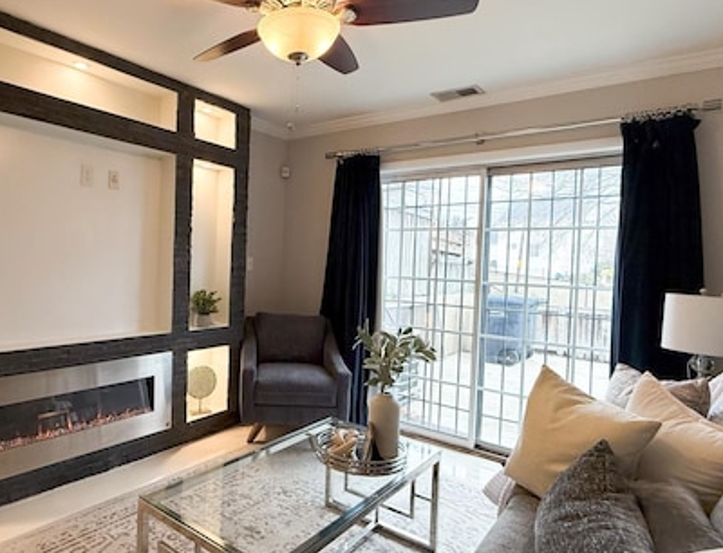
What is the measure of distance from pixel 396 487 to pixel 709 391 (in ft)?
4.38

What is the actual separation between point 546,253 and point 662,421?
189cm

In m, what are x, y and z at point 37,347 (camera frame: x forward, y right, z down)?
(2.42, -1.85, 0.41)

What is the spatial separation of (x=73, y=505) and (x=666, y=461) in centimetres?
270

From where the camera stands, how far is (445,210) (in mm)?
3966

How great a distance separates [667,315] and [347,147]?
8.52 feet

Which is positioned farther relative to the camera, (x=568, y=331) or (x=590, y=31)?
(x=568, y=331)

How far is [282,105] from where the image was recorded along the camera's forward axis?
149 inches

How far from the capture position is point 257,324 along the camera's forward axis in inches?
154

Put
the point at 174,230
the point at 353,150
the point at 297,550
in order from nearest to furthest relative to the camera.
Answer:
the point at 297,550 → the point at 174,230 → the point at 353,150

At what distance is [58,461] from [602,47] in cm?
393

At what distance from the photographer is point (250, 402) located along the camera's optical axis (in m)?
3.33

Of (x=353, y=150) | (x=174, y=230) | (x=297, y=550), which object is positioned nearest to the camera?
(x=297, y=550)

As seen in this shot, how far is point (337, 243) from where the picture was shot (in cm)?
409

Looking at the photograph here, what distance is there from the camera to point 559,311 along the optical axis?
3591mm

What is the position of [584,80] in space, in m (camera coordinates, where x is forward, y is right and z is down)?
(3.30, 1.38, -1.26)

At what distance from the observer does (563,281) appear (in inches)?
141

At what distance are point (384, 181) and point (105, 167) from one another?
2251 millimetres

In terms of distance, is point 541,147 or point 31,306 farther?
point 541,147

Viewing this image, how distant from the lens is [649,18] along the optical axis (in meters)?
2.60

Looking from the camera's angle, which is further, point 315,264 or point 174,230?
point 315,264

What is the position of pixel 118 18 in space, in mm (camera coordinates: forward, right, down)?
(2307, -1297, -1374)

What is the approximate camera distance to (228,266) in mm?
3728
